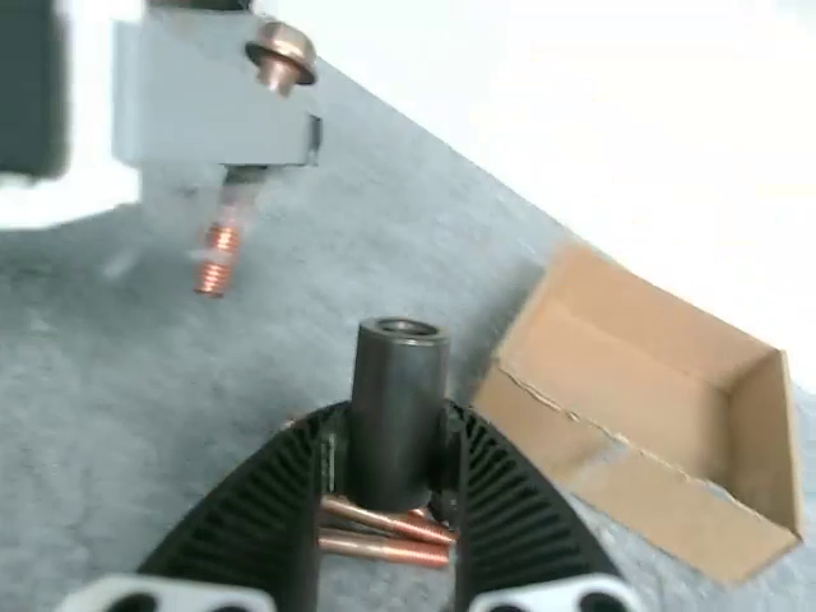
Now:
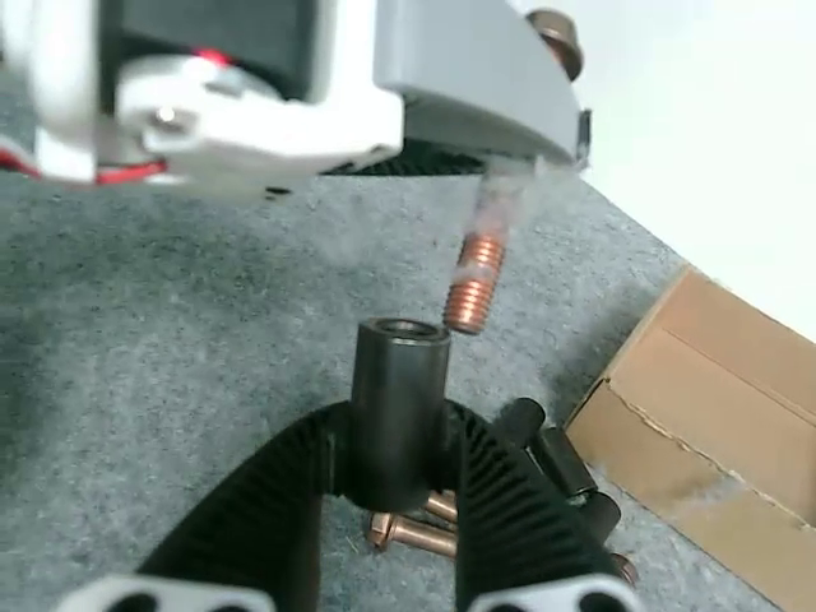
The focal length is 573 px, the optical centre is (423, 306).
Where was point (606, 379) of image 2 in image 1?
[495, 358]
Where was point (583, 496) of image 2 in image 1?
hidden
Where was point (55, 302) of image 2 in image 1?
out of view
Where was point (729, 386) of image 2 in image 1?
[620, 352]
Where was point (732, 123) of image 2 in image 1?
[604, 99]
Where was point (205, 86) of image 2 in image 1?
out of view
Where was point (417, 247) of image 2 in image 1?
[306, 244]
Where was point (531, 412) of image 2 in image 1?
hidden
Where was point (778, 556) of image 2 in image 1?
[669, 510]
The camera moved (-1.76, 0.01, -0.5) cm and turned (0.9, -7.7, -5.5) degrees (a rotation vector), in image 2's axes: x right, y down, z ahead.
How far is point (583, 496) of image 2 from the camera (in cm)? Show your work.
In image 1: hidden, so can't triangulate
Depth: about 26.2 cm
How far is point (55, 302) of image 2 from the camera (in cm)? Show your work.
In image 1: out of view, so can't triangulate
Depth: about 27.2 cm
